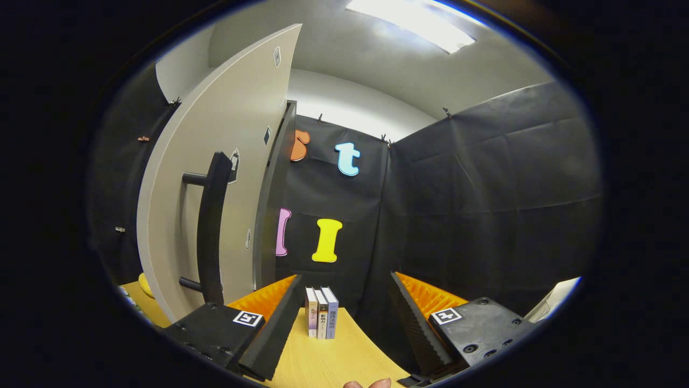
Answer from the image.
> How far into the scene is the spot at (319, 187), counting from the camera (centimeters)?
105.9 centimeters
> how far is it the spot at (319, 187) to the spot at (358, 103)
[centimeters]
96.2 centimeters
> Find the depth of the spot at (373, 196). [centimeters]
119.4 centimeters
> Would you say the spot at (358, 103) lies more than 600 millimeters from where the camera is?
yes
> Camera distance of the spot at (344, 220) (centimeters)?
108.8 centimeters
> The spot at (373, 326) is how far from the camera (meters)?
0.833 meters
